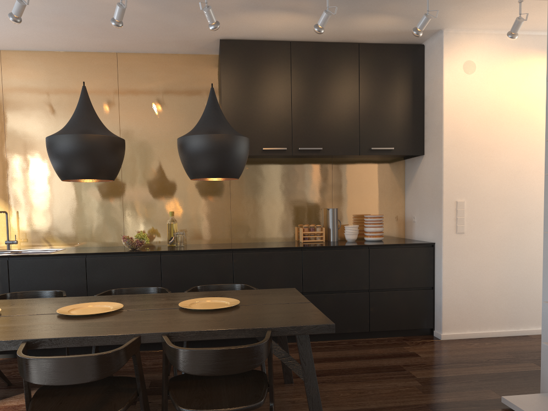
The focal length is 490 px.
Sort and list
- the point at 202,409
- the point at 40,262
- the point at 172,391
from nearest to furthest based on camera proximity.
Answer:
the point at 202,409, the point at 172,391, the point at 40,262

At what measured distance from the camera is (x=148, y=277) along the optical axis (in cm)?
420

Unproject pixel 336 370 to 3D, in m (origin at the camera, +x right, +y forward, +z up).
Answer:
(0.47, 3.62, -1.25)

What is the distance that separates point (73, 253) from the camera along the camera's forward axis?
13.5ft

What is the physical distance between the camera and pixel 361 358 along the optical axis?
389 cm

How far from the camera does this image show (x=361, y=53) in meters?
4.71

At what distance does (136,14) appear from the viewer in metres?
3.96

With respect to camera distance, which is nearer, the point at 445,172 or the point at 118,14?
the point at 118,14

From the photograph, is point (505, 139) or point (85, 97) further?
point (505, 139)

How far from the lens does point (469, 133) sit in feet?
14.6

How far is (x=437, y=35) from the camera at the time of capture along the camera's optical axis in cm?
453

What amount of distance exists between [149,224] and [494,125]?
3.41 m

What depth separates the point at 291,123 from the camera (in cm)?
461

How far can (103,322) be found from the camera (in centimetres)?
242

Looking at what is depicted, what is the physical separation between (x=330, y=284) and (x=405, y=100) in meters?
1.91

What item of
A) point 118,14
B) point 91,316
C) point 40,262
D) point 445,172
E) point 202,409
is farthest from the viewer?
point 445,172

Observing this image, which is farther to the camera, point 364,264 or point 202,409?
point 364,264

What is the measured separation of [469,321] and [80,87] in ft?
14.2

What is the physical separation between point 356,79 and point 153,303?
2948mm

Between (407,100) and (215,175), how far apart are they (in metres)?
2.77

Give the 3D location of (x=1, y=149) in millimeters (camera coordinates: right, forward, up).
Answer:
(-2618, 4718, 534)

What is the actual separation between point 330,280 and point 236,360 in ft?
8.32

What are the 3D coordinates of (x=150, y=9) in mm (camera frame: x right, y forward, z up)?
(-951, 3872, 1507)
